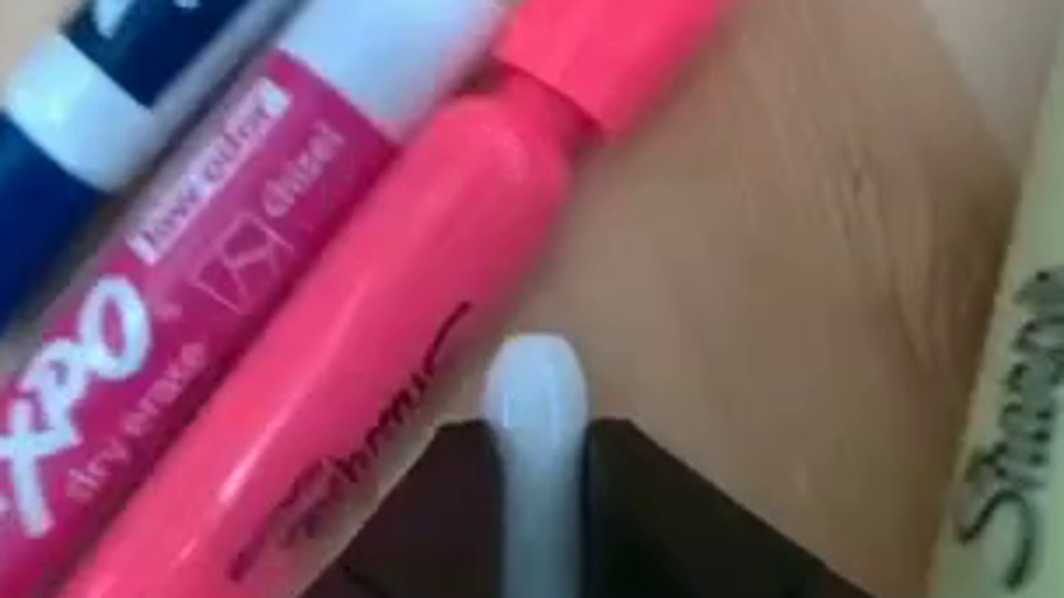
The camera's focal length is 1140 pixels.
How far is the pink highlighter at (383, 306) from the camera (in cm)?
11.7
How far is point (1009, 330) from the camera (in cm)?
10.6
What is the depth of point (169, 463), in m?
0.11
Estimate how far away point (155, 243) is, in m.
0.12
